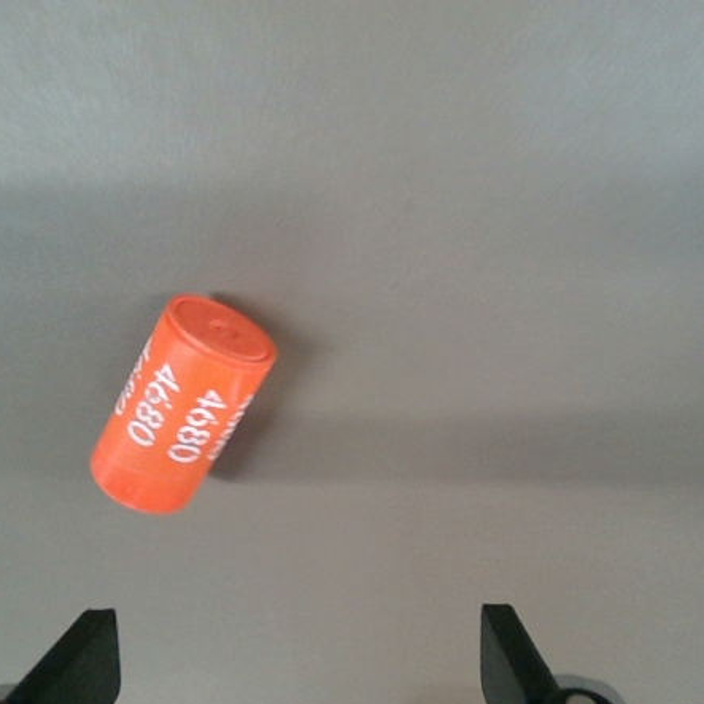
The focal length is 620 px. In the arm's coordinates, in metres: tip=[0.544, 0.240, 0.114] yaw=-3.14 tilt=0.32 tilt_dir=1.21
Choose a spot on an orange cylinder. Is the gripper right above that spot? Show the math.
Orange cylinder: pixel (204, 361)
Where the gripper would land: (348, 429)
Error right in the picture ≈ -0.046 m
Error up in the picture ≈ 0.047 m
Picture right, in the arm's axes = (cos(yaw), sin(yaw)) = (cos(-3.14), sin(-3.14)) = (-1.000, -0.002)
Picture up, in the arm's axes = (-sin(yaw), cos(yaw)) = (0.002, -1.000)
Move = error right × picture right + error up × picture up = -0.046 × (-1.000, -0.002) + 0.047 × (0.002, -1.000) = (0.046, -0.047) m
Goal = tip + move = (0.544, 0.240) + (0.046, -0.047) = (0.590, 0.193) m
Length of the move = √(0.046² + (-0.047)²) = 0.066 m
Lined up (within 0.02 m)? 0.066 ≥ 0.02, so no
